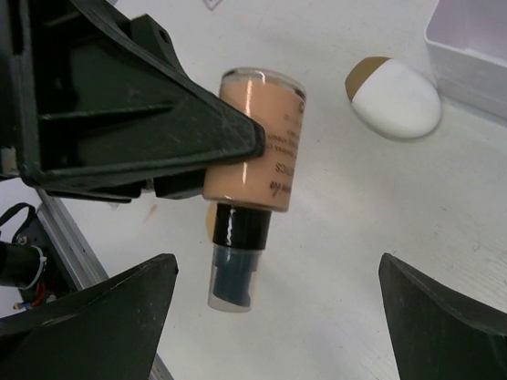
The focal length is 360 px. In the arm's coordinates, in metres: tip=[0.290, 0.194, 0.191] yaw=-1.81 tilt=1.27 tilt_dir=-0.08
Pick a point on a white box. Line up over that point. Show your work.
White box: at (497, 50)
Spot straight below the gripper: (380, 307)
Error right in the picture ≈ 0.118 m
Error up in the picture ≈ 0.200 m
Picture right, in the arm's axes = (cos(yaw), sin(yaw)) = (cos(-1.81), sin(-1.81)) = (-0.237, -0.972)
Picture up, in the arm's axes = (-sin(yaw), cos(yaw)) = (0.972, -0.237)
Move = error right × picture right + error up × picture up = 0.118 × (-0.237, -0.972) + 0.200 × (0.972, -0.237) = (0.166, -0.162) m
Goal = tip + move = (0.290, 0.194) + (0.166, -0.162) = (0.456, 0.032) m
Distance to move = √(0.166² + (-0.162)²) = 0.232 m
Lined up before the move (within 0.02 m)? 0.232 ≥ 0.02, so no
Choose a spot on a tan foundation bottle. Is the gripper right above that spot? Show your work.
Tan foundation bottle: at (252, 189)
Spot straight below the gripper: (380, 307)
Error right in the picture ≈ 0.003 m
Error up in the picture ≈ 0.022 m
Picture right, in the arm's axes = (cos(yaw), sin(yaw)) = (cos(-1.81), sin(-1.81)) = (-0.237, -0.972)
Picture up, in the arm's axes = (-sin(yaw), cos(yaw)) = (0.972, -0.237)
Move = error right × picture right + error up × picture up = 0.003 × (-0.237, -0.972) + 0.022 × (0.972, -0.237) = (0.021, -0.008) m
Goal = tip + move = (0.290, 0.194) + (0.021, -0.008) = (0.311, 0.186) m
Distance to move = √(0.021² + (-0.008)²) = 0.022 m
Lined up (within 0.02 m)? 0.022 ≥ 0.02, so no
